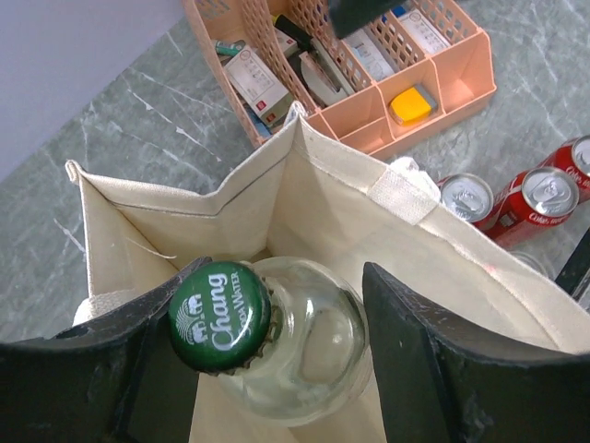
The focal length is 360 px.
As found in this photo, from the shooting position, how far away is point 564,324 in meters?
0.220

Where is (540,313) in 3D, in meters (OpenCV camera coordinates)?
(0.157, 0.057, 0.227)

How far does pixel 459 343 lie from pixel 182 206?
16.1 cm

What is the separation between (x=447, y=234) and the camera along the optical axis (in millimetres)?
232

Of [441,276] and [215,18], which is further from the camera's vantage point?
[215,18]

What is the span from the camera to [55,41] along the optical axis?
49.8cm

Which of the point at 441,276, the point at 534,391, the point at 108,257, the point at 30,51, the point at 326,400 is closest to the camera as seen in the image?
the point at 534,391

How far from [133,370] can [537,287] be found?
0.759ft

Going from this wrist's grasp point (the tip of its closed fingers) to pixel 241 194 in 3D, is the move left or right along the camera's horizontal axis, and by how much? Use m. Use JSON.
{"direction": "left", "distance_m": 0.034}

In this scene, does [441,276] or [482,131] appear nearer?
[441,276]

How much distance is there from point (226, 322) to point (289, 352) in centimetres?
3.3

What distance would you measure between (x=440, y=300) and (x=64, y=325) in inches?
18.40

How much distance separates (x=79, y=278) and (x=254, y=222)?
1.076 ft

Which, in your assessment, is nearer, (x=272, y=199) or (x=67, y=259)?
(x=272, y=199)

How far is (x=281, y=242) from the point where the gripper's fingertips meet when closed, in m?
0.267

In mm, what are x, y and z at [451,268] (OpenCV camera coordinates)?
(110, 31, 253)

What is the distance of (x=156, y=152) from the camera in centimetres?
54.6

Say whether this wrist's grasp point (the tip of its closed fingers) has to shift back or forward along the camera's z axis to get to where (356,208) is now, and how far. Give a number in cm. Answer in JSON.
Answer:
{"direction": "forward", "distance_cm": 10.8}

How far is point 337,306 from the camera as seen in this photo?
127 mm

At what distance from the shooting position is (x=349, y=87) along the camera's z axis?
1.676ft

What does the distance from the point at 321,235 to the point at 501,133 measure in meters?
0.351

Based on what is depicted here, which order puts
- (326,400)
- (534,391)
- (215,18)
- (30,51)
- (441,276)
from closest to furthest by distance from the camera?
(534,391), (326,400), (441,276), (30,51), (215,18)

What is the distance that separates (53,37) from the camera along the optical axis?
491 millimetres

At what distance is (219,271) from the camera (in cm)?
8.9

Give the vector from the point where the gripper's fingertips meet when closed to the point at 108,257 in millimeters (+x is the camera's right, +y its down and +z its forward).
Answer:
(-98, -1, 38)

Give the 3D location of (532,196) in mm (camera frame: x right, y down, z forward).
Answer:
(241, -28, 362)

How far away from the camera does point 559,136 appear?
0.503 m
